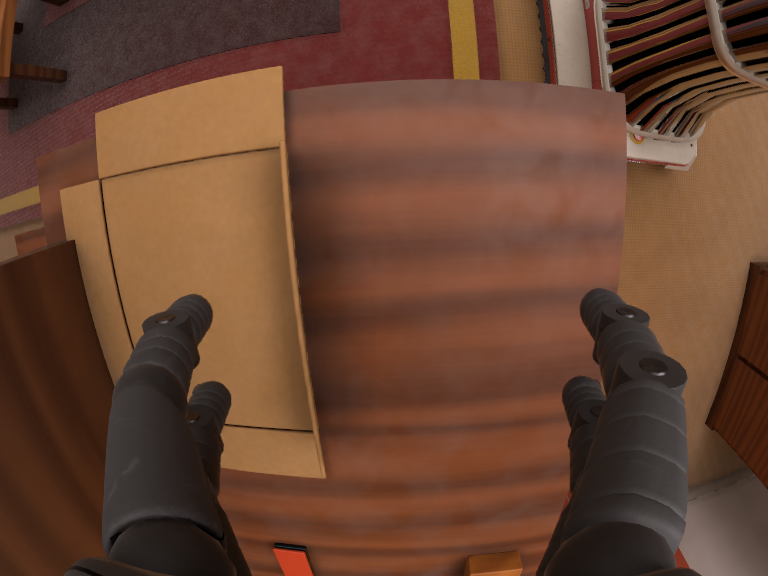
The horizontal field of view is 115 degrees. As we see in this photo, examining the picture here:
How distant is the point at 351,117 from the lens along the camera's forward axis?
20.6 cm

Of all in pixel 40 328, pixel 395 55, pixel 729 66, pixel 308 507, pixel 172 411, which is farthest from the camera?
pixel 395 55

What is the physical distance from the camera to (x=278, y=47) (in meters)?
0.91

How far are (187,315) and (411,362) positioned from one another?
0.557 ft

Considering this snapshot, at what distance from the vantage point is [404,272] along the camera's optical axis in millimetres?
233

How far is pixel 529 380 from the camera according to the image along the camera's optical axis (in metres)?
0.25

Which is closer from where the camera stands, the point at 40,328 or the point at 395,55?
the point at 40,328

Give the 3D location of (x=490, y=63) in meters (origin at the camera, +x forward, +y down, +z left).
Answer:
(0.896, -0.613, -0.291)

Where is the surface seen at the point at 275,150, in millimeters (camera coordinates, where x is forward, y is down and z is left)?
(210, -81, 64)

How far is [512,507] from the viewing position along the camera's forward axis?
0.29 metres

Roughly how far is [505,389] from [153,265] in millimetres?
264

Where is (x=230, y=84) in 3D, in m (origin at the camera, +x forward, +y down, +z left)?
(0.195, -0.122, 0.092)

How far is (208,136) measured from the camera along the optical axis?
20.6cm

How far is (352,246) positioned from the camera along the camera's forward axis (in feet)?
0.75

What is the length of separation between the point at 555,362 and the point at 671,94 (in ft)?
2.39

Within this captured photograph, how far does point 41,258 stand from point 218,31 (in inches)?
41.02

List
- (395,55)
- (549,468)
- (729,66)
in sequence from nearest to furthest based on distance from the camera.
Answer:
(549,468), (729,66), (395,55)

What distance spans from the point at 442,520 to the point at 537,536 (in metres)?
0.11

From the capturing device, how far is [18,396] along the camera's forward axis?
0.17m

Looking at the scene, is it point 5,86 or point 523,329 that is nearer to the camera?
point 523,329

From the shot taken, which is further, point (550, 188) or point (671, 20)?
point (671, 20)

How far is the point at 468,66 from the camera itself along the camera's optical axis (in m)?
0.90

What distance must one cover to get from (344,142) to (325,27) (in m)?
0.94
